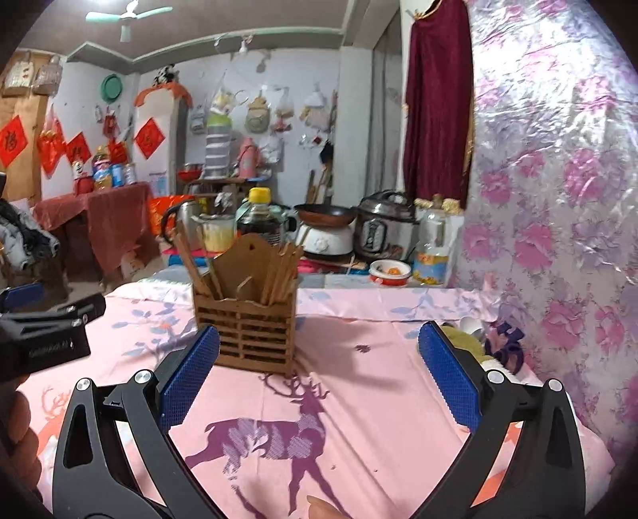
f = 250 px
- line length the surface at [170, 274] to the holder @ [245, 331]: 2.0 ft
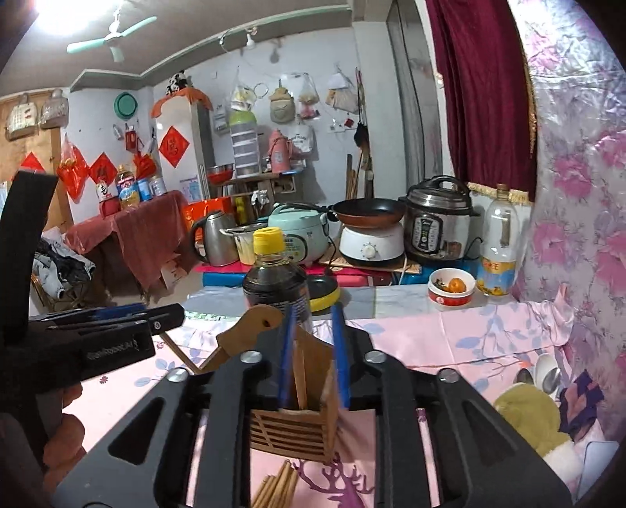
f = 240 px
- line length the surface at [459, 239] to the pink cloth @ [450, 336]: 1.4 ft
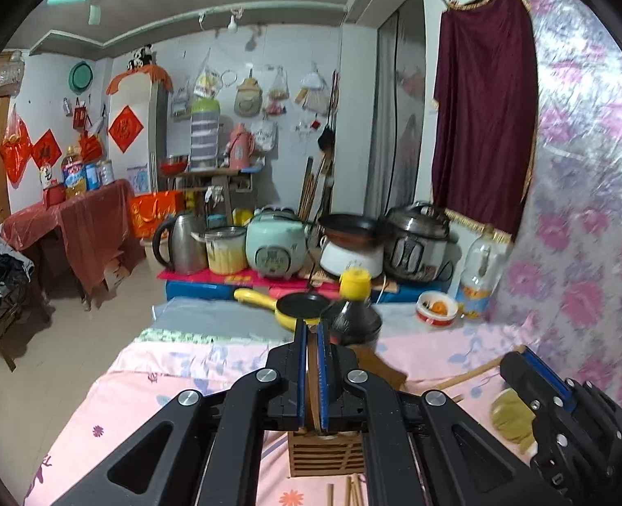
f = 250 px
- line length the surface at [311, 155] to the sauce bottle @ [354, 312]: 7.1 ft
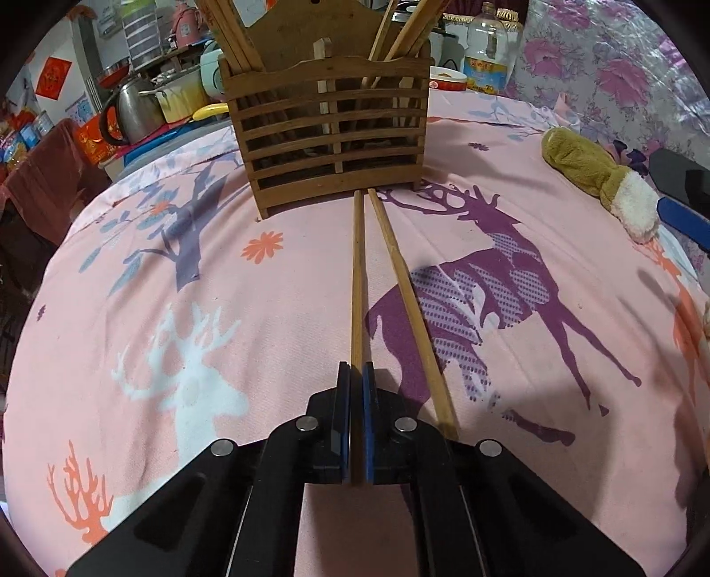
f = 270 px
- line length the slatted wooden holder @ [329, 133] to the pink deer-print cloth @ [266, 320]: 0.5 ft
